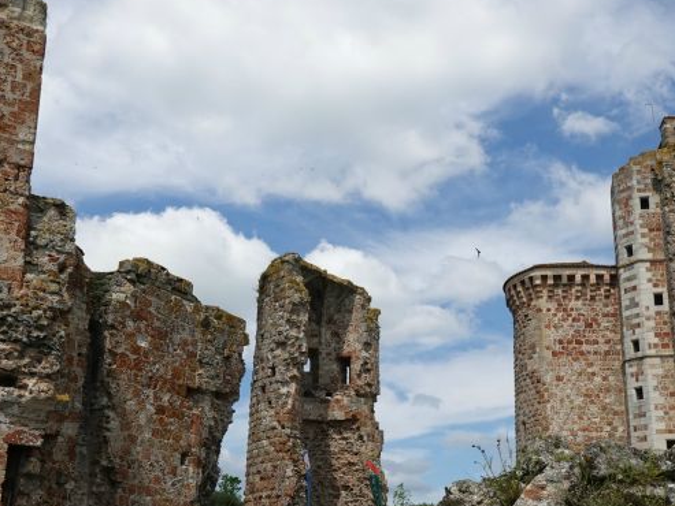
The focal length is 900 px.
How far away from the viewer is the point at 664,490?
4511 millimetres

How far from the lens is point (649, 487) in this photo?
4.57 metres

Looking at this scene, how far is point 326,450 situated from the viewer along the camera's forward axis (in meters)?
20.2

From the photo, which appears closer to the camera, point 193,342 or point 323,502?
point 193,342

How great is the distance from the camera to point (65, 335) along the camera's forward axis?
32.5 feet

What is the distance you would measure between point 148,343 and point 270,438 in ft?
16.0

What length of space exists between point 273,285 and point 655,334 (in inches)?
422

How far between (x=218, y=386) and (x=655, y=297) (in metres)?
13.6

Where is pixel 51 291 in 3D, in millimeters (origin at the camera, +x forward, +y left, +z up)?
(9834, 3121, -439)

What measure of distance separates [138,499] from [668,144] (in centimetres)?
1812

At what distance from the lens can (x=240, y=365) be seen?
50.6 ft

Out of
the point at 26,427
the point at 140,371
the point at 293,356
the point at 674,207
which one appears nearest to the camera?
the point at 26,427

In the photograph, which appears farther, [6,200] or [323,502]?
[323,502]

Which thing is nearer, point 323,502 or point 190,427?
point 190,427

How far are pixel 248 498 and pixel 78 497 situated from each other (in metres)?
5.94

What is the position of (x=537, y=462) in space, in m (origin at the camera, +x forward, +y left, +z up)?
(5.13, -1.17, -1.23)

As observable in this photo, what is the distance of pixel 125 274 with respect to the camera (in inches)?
546

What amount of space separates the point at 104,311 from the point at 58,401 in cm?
369

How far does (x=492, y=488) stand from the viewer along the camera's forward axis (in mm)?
5173

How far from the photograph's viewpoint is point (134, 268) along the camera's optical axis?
1405 centimetres

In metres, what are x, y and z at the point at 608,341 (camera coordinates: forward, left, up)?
(24.64, -7.52, -2.47)

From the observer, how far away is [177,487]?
1402 cm

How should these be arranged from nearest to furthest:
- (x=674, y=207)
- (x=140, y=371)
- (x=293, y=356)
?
1. (x=140, y=371)
2. (x=293, y=356)
3. (x=674, y=207)
